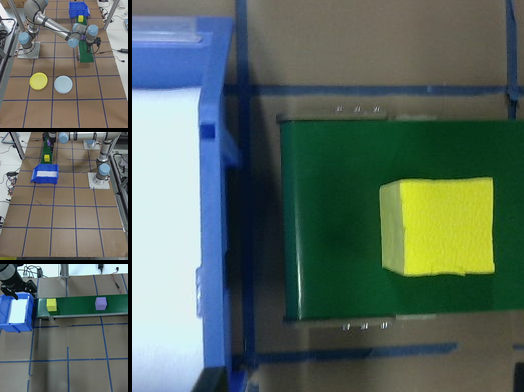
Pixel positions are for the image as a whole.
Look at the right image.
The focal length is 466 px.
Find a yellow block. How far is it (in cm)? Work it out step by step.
Pixel: (439, 228)
Endpoints: (381, 229), (492, 226)
Size in the image = √((492 - 381)² + (229 - 226)²) = 111 px
Actual size ≈ 7.7 cm
Distance from the camera = focal length · actual size / size in the image = 466 · 7.7 / 111 = 32.3 cm
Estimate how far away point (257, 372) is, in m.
0.404
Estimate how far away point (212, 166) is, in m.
0.268
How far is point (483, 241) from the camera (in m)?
0.302
